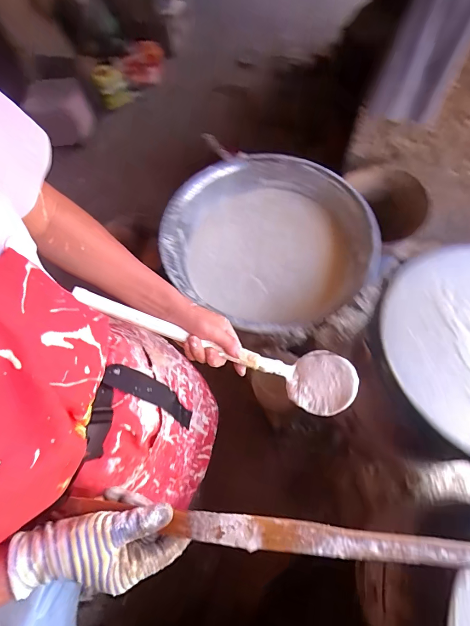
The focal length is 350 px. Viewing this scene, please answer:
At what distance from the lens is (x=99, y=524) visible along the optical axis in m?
0.324

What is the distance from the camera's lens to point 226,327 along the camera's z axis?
0.506 meters

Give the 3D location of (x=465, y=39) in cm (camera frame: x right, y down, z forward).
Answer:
(57.9, -68.8, 88.8)

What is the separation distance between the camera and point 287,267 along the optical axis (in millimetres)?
916

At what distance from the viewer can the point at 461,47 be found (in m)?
0.913

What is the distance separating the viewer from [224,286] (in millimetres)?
953

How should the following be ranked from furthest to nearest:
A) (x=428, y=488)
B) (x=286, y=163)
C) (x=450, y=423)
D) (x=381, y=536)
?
(x=286, y=163), (x=428, y=488), (x=450, y=423), (x=381, y=536)

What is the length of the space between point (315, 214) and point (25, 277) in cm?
93.8

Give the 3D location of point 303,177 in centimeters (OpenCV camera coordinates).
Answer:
(19.8, -39.2, 102.0)

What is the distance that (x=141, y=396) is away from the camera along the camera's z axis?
44.7cm

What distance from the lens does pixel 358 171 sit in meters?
1.295

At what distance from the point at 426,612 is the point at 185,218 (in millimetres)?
969

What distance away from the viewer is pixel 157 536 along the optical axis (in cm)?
34.2

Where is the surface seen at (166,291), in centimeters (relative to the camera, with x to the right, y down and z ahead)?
(-9.4, -3.0, 48.1)

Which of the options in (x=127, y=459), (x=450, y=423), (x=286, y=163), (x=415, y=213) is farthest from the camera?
(x=415, y=213)

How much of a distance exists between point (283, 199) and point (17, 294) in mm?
965

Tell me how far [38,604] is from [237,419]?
0.974 meters

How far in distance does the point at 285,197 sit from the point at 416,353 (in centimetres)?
68.0

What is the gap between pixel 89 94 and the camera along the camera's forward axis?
7.599 ft

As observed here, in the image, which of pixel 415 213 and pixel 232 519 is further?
pixel 415 213

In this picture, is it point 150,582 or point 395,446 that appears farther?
point 150,582

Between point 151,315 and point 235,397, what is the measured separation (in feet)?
3.742
